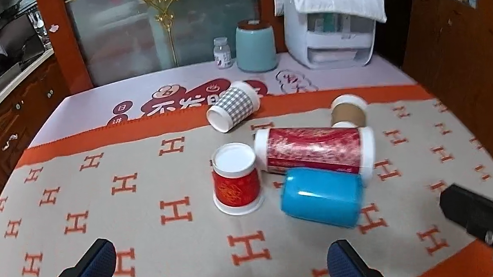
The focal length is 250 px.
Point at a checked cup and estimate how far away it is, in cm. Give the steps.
Pixel: (233, 106)
Endpoints: (213, 128), (253, 88)
Span in the image = √((253 - 213)² + (128 - 88)²) = 57 px
Actual span ≈ 10.8 cm
Distance from the camera = focal length · actual span / span in the image = 250 · 10.8 / 57 = 47.4 cm
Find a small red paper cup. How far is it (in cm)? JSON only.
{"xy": [235, 180], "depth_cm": 30.3}
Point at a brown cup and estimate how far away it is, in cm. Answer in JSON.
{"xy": [348, 110], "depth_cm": 38.8}
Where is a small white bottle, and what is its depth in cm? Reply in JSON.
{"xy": [222, 53], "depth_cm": 66.7}
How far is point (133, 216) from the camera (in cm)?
36.1
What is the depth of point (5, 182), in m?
1.066
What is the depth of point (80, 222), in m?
0.364
